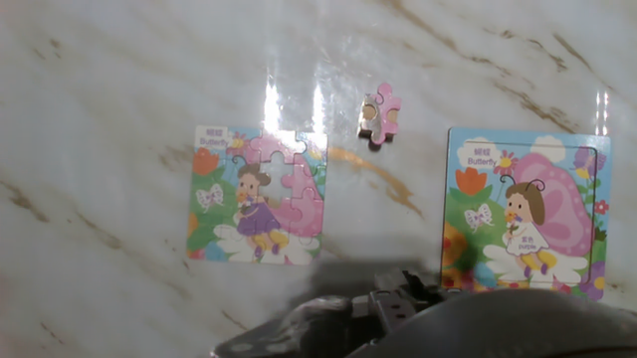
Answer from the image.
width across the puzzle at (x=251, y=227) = 0.120 meters
